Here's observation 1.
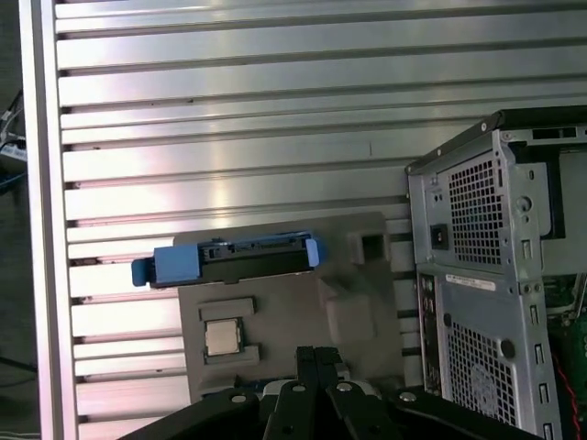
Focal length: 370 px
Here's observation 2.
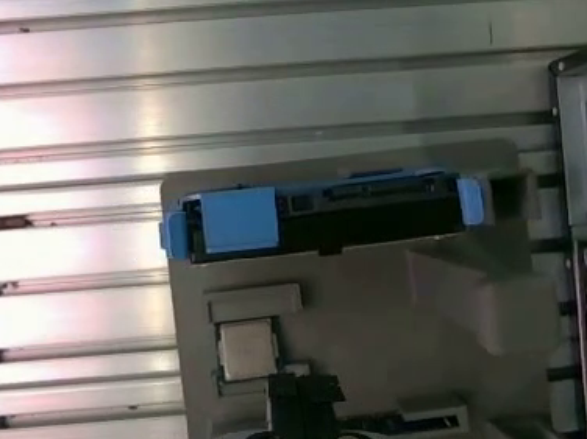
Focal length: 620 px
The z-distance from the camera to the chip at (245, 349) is 36.4 centimeters.
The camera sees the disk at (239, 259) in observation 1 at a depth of 22.2 centimeters.
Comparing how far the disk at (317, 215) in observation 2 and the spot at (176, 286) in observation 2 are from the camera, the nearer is the disk at (317, 215) in observation 2.
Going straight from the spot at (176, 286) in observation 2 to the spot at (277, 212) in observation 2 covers 16.5 centimeters.
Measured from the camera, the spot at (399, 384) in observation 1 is 36.6 centimeters away.
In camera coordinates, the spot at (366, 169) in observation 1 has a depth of 38.4 centimeters.
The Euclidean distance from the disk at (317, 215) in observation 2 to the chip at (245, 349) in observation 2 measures 16.3 centimeters.
